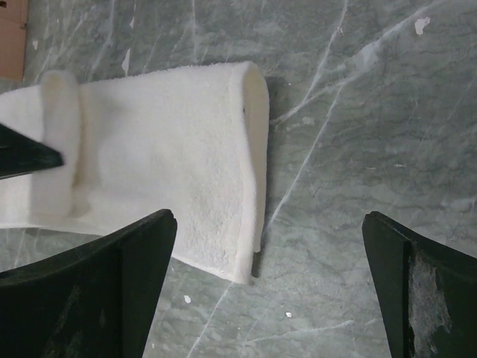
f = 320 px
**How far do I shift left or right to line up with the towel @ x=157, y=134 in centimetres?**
9.8 centimetres left.

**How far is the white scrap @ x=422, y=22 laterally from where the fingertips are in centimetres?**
8.7 centimetres right.

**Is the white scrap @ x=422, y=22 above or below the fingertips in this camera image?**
Above.

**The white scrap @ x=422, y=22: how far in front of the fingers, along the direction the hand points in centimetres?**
10.6 centimetres.

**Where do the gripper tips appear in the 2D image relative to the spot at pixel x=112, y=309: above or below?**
Above.

